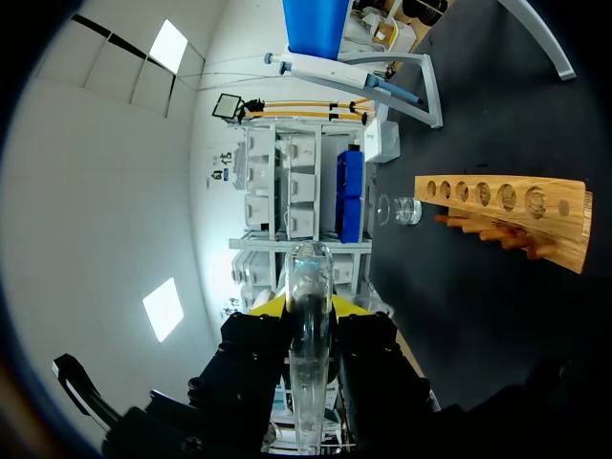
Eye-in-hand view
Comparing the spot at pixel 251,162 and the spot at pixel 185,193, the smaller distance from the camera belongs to the spot at pixel 251,162.
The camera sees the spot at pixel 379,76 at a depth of 197 centimeters.
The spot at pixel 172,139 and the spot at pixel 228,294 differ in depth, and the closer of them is the spot at pixel 172,139.
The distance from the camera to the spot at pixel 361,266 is 226 centimeters.
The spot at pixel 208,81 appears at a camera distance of 206 centimeters.
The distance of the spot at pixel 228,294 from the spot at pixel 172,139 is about 223 centimeters.
